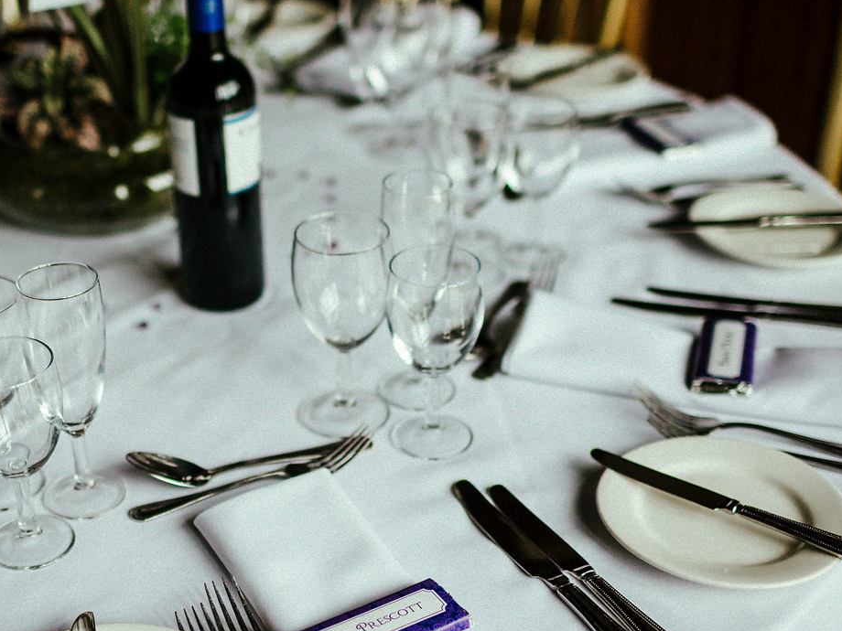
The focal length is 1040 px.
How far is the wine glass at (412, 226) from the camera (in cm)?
131.5
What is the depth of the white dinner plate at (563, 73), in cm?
191.3
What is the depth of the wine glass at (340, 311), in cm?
108.1
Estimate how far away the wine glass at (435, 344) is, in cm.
101.7
